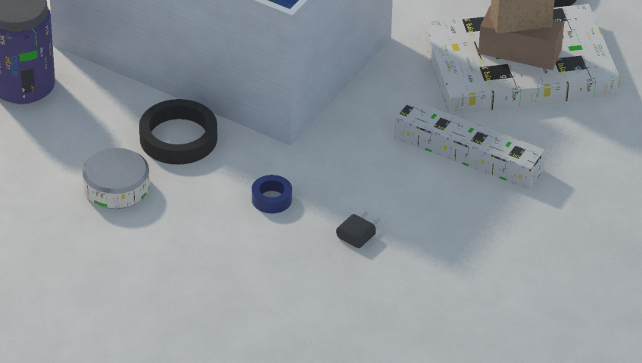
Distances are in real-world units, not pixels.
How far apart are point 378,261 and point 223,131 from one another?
31.2 centimetres

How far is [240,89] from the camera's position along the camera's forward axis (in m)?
3.519

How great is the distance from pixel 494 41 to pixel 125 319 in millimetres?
665

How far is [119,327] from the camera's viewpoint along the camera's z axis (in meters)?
3.286

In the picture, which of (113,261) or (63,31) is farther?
(63,31)

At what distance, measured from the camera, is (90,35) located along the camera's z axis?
3.618 metres

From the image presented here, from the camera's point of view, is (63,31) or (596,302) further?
(63,31)

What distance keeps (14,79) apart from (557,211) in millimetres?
731

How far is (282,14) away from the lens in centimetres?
339.1

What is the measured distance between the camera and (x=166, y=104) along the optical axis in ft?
11.649

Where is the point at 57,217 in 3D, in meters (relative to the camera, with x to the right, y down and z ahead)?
(-0.333, 0.046, 3.425)

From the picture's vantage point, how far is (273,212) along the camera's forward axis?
343.6cm

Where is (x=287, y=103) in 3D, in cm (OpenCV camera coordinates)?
(-4.3, -10.0, 348.7)

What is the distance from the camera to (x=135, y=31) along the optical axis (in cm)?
356.2

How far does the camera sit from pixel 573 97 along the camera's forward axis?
360.3 centimetres

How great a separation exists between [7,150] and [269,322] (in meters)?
0.461

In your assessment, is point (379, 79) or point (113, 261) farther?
point (379, 79)
